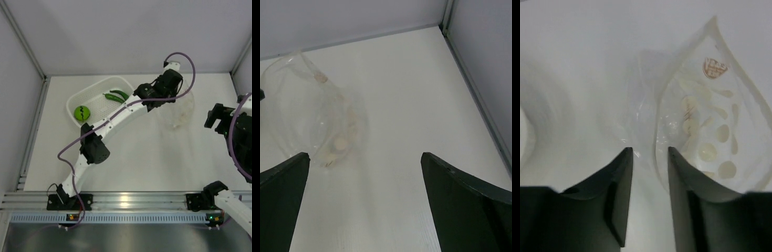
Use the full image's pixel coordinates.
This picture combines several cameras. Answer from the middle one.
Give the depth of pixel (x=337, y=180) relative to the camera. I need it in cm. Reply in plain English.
Pixel (x=337, y=180) has a depth from the camera of 45.6 cm.
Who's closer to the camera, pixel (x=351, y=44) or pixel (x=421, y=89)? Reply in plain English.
Between pixel (x=351, y=44) and pixel (x=421, y=89), the lens is nearest to pixel (x=421, y=89).
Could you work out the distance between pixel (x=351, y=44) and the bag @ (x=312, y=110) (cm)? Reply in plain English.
Between pixel (x=351, y=44) and the bag @ (x=312, y=110), the distance is 26.2 cm.
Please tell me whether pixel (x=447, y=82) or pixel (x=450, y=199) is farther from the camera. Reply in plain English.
Between pixel (x=447, y=82) and pixel (x=450, y=199), the object deeper in the scene is pixel (x=447, y=82).
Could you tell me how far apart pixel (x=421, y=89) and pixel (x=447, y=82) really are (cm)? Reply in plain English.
The distance from pixel (x=421, y=89) to pixel (x=447, y=82) is 7.5 cm.
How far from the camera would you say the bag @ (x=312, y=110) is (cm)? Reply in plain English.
The camera's distance to the bag @ (x=312, y=110) comes out to 54.4 cm.
